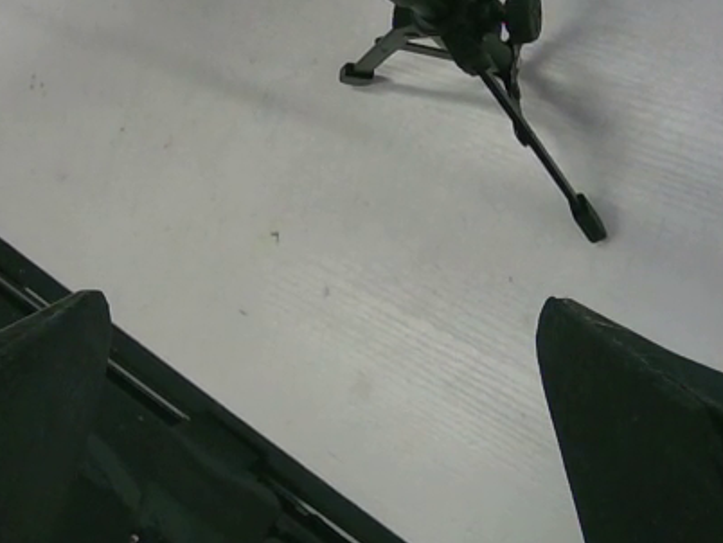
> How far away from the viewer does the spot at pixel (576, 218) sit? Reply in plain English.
The distance between the lens and the spot at pixel (576, 218) is 319 mm.
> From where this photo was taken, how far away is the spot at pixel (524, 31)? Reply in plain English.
In camera coordinates, the spot at pixel (524, 31) has a depth of 257 mm.
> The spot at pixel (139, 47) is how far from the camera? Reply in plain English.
The distance between the lens and the spot at pixel (139, 47) is 458 mm.
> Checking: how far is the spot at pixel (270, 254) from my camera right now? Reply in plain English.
The depth of the spot at pixel (270, 254) is 410 mm.
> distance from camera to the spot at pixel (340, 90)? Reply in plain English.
The depth of the spot at pixel (340, 90) is 388 mm.
